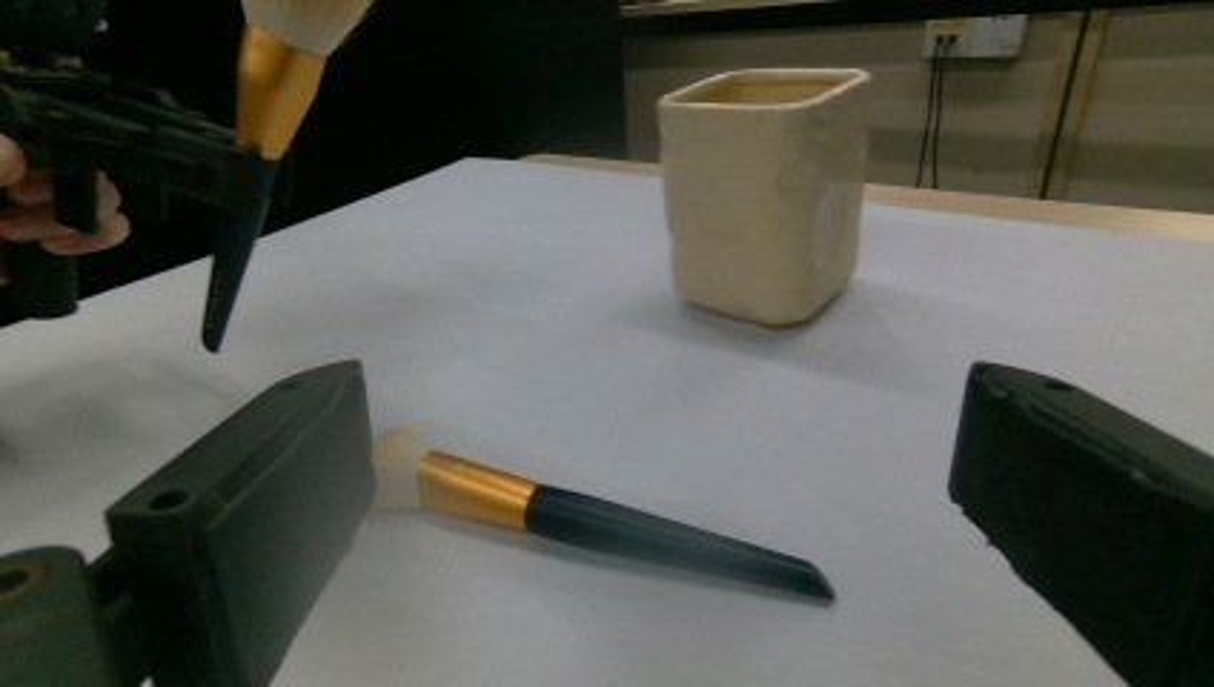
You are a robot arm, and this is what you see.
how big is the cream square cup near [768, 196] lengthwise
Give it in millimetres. 136
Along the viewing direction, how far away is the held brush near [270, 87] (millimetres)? 227
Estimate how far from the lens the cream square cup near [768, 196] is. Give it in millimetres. 271
